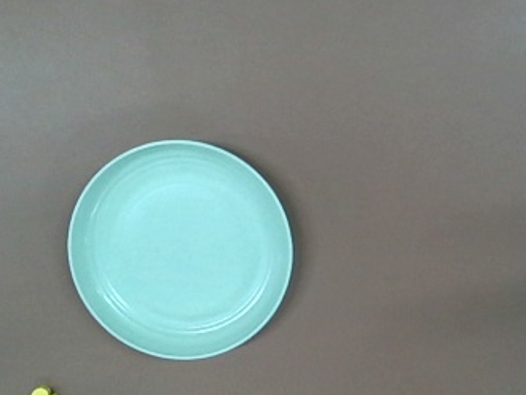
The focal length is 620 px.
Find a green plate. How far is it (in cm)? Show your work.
Location: (180, 249)
Edges: (67, 250), (294, 250)
Size in pixels = 294 − 67 = 227 px
Physical size ≈ 20.0 cm
Distance from the camera = focal length × physical size / size in pixels = 620 × 20.0 / 227 = 54.6 cm
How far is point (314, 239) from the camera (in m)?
0.57
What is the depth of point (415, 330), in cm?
58.4
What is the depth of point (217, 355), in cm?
59.1
